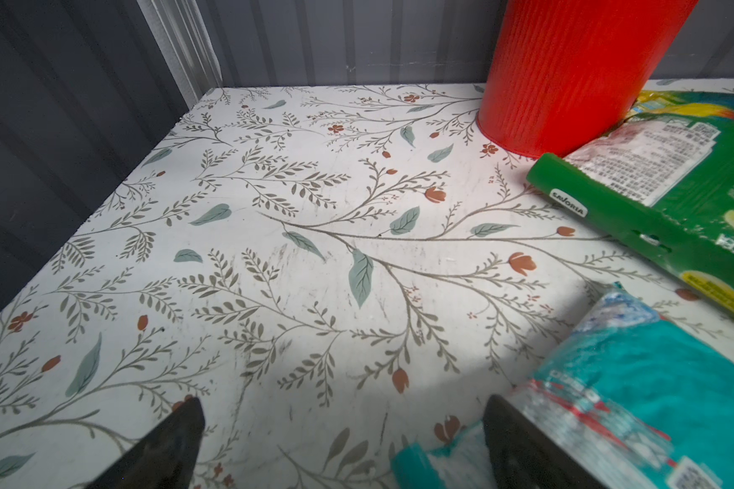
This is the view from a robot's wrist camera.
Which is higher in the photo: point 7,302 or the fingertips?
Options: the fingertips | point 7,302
point 7,302
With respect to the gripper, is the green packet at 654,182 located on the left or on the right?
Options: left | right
right
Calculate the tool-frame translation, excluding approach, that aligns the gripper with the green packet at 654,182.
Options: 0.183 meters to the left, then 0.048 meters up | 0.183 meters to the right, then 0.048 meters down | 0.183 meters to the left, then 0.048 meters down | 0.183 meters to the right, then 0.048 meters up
0.183 meters to the right, then 0.048 meters up
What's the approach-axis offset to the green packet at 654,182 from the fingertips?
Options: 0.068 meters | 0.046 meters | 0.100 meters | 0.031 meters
0.100 meters
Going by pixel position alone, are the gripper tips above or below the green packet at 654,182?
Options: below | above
below
